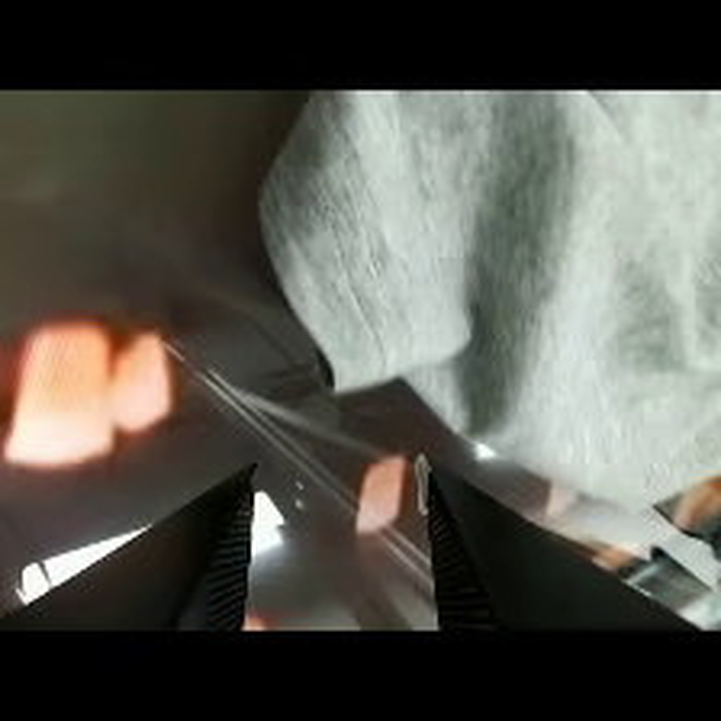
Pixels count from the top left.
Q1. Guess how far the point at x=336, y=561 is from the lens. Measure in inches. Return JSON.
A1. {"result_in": 11.6}

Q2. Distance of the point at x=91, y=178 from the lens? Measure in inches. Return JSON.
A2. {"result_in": 7.1}

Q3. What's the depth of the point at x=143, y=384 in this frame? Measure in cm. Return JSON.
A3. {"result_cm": 21.3}

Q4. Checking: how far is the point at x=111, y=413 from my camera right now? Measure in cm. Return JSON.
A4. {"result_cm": 21.1}

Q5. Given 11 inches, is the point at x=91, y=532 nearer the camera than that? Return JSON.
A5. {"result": true}

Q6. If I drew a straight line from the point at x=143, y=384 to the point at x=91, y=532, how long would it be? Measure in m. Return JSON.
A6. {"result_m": 0.048}

